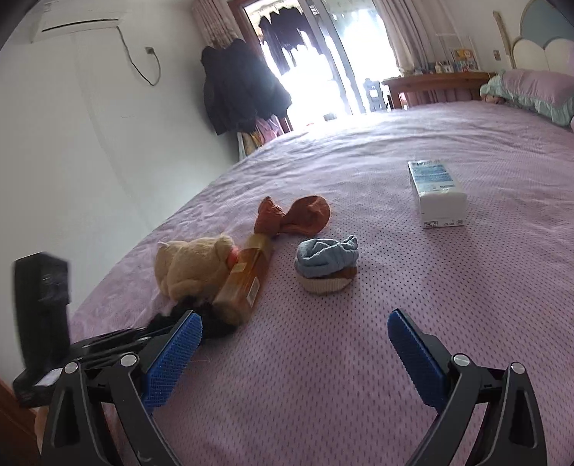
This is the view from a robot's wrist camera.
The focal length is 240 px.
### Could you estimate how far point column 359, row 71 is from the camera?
197 centimetres

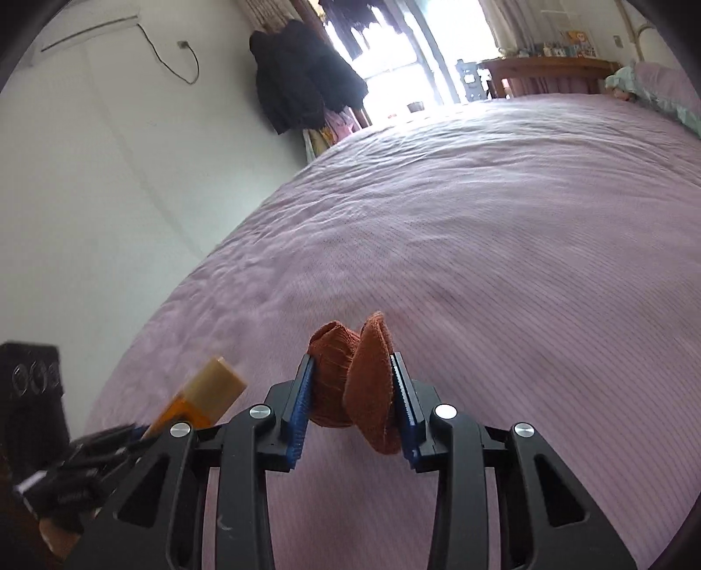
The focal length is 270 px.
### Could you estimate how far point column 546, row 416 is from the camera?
10 centimetres

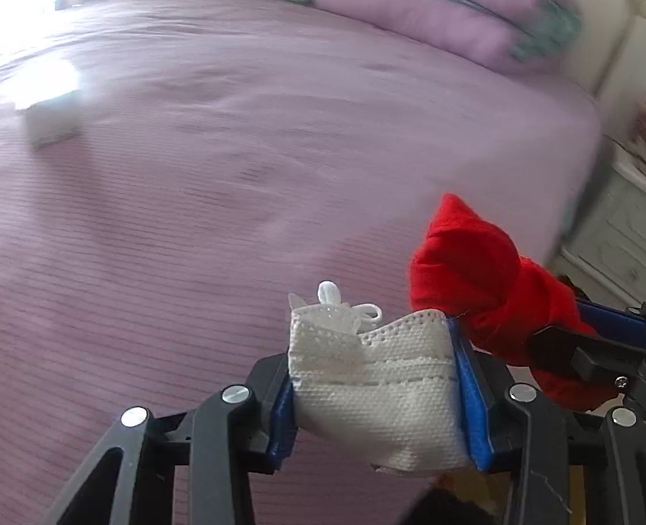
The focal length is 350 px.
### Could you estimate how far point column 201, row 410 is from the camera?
7 centimetres

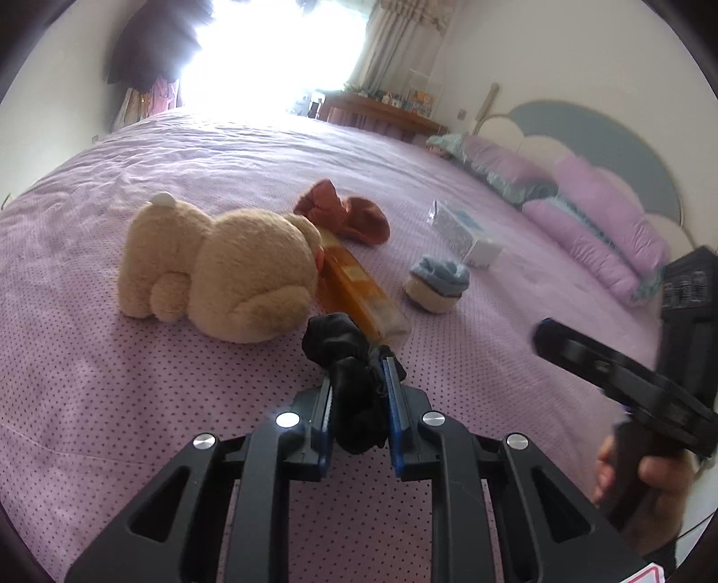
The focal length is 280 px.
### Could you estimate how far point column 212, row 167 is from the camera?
32 centimetres

